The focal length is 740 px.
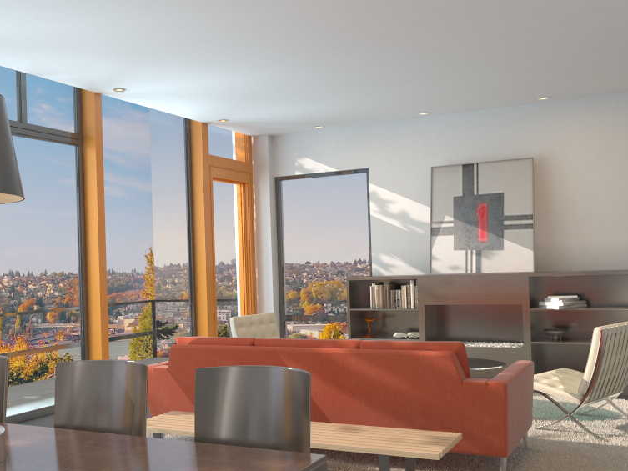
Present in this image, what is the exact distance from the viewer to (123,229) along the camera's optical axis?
7.99m

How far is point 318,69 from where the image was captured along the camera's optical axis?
6928 mm

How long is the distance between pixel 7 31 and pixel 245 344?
293cm

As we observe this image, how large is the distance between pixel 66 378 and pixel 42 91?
4707 mm

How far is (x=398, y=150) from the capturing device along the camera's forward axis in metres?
9.60

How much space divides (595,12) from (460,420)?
3.29 metres

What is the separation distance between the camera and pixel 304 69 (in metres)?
6.90

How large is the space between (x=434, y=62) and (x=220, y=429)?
498cm

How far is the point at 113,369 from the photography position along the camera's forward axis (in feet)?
9.97

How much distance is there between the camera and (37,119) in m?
6.93

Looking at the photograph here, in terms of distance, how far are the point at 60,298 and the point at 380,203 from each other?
171 inches

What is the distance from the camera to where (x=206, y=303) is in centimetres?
908

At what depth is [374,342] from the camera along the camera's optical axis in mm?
4632

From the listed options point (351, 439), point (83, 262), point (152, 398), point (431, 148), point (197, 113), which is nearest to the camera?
point (351, 439)

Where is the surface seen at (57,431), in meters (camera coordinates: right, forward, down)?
(-1.01, 2.86, 0.78)

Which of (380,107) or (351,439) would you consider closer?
(351,439)

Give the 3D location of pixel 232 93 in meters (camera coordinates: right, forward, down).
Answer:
(-0.86, 7.73, -1.48)

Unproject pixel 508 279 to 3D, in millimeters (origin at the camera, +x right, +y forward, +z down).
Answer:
(2146, 8315, 492)

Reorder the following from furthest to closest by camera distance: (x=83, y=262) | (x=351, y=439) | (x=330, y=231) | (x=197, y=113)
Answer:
(x=330, y=231), (x=197, y=113), (x=83, y=262), (x=351, y=439)

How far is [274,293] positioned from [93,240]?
341 centimetres

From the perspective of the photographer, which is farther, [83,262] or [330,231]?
[330,231]

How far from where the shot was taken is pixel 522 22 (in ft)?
19.1

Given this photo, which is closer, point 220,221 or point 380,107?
point 380,107
